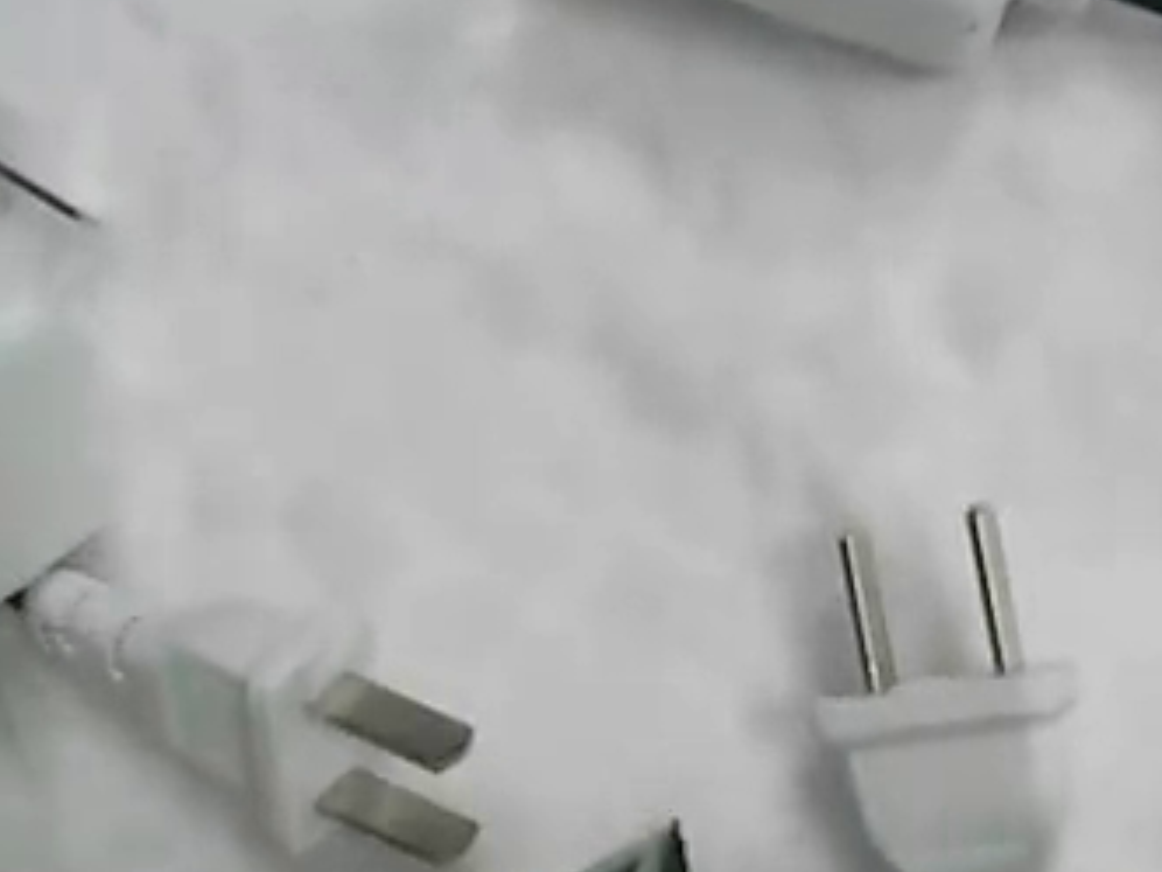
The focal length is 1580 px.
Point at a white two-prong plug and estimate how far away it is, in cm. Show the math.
Position in the image: (957, 772)
Edge pixels: (856, 785), (1062, 800)
Apparent size = sqrt((1062 - 856)^2 + (800 - 785)^2) = 207 px
Real size: about 1.9 cm
Depth = focal length * real size / apparent size = 1580 * 1.9 / 207 = 14.5 cm
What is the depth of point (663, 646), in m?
0.15
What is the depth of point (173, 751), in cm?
15.9
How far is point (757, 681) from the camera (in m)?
0.15
